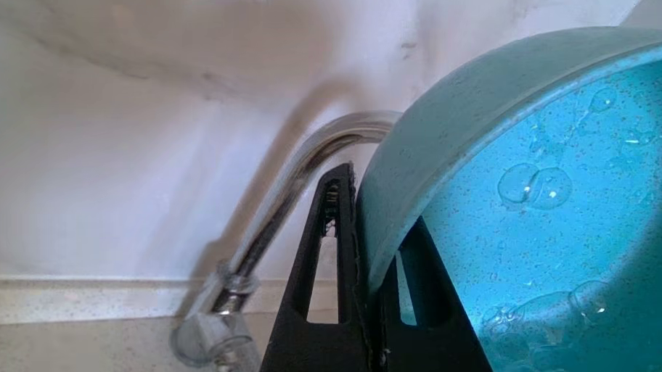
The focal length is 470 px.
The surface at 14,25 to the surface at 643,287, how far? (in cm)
35.9 cm.
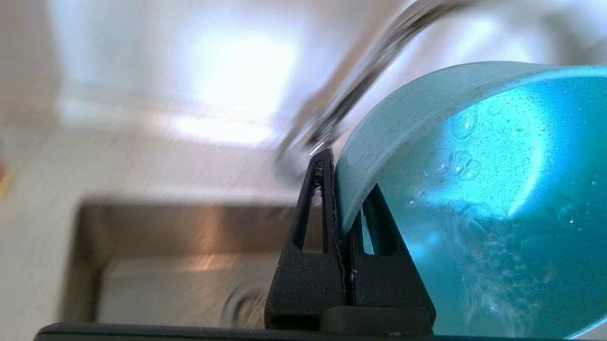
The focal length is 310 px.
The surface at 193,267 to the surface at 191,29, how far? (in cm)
37.5 cm.
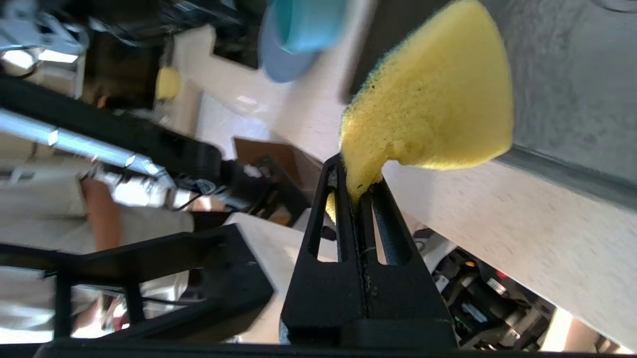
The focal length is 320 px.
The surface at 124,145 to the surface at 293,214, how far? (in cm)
29.5 cm.
